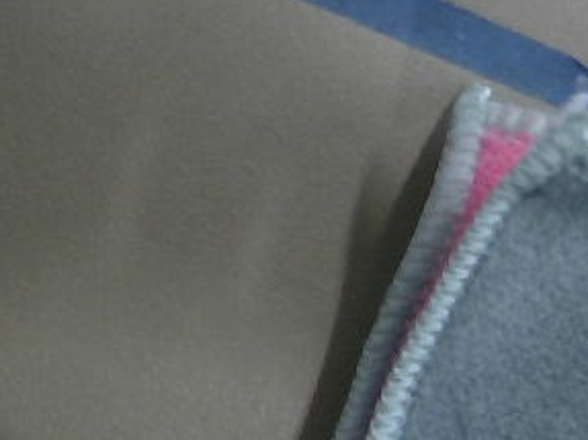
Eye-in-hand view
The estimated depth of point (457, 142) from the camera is 175 millimetres.
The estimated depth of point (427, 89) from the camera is 176 millimetres.
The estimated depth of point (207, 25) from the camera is 161 millimetres.
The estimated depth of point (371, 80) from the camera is 172 millimetres.
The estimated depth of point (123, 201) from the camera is 162 millimetres.
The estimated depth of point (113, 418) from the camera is 168 millimetres.
